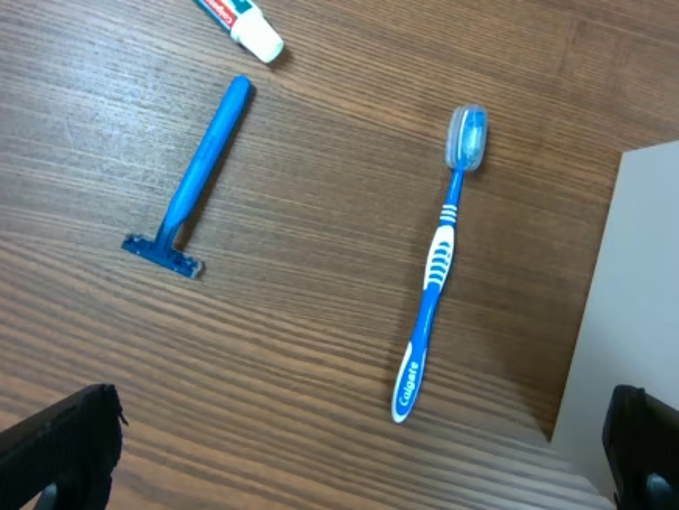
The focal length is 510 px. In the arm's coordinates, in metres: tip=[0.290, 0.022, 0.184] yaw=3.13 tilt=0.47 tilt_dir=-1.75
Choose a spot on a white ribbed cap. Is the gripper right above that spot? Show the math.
White ribbed cap: at (252, 33)
Going straight down, the gripper lands at: (333, 291)
Error right in the image: about -0.046 m
Error up in the image: about 0.138 m
Image right, in the arm's axes = (cos(yaw), sin(yaw)) = (cos(3.13), sin(3.13)) = (-1.000, 0.012)
Image up, in the arm's axes = (-sin(yaw), cos(yaw)) = (-0.012, -1.000)
Move = error right * image right + error up * image up = -0.046 * (-1.000, 0.012) + 0.138 * (-0.012, -1.000) = (0.044, -0.139) m
New position = tip + move = (0.290, 0.022) + (0.044, -0.139) = (0.334, -0.117) m
Length of the move = sqrt(0.044^2 + (-0.139)^2) = 0.146 m
Lined up (within 0.02 m)? 0.146 >= 0.02, so no
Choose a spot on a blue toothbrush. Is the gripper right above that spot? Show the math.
Blue toothbrush: at (470, 122)
Going straight down, the gripper lands at: (333, 291)
Error right in the image: about 0.073 m
Error up in the image: about 0.095 m
Image right, in the arm's axes = (cos(yaw), sin(yaw)) = (cos(3.13), sin(3.13)) = (-1.000, 0.012)
Image up, in the arm's axes = (-sin(yaw), cos(yaw)) = (-0.012, -1.000)
Move = error right * image right + error up * image up = 0.073 * (-1.000, 0.012) + 0.095 * (-0.012, -1.000) = (-0.074, -0.094) m
New position = tip + move = (0.290, 0.022) + (-0.074, -0.094) = (0.216, -0.072) m
Length of the move = sqrt((-0.074)^2 + (-0.094)^2) = 0.120 m
Lined up (within 0.02 m)? 0.120 >= 0.02, so no
